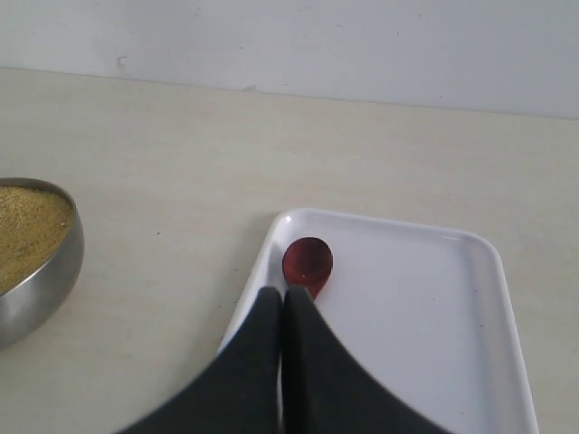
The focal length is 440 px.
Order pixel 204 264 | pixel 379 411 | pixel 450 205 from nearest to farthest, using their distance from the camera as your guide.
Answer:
pixel 379 411, pixel 204 264, pixel 450 205

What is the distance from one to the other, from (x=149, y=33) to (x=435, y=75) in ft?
1.380

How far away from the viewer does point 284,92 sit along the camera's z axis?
2.238 ft

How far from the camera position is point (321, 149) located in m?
0.545

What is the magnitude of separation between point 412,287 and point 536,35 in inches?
15.32

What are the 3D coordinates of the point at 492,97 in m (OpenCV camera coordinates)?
(0.280, -0.136, 0.613)

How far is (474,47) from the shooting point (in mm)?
579

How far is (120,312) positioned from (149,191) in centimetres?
16.2

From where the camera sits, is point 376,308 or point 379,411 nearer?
point 379,411

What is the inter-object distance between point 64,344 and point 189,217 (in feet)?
0.519

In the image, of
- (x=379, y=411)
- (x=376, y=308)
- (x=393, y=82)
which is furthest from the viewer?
(x=393, y=82)

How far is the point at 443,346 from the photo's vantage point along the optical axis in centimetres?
31.9

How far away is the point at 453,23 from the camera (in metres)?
0.566

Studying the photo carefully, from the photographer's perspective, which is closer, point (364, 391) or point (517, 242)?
point (364, 391)

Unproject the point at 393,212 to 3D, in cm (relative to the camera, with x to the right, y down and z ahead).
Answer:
(10.6, 1.6, 44.1)

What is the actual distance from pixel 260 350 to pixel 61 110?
658mm

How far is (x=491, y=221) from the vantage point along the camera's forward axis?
1.411 ft

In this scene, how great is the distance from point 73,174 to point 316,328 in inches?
18.95

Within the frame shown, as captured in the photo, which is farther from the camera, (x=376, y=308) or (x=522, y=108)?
(x=522, y=108)

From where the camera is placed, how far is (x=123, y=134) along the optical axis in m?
0.582

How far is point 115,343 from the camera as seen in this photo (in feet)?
1.058

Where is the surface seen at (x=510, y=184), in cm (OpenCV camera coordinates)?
(23.8, -1.3, 47.9)

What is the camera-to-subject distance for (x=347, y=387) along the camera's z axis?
0.071 meters
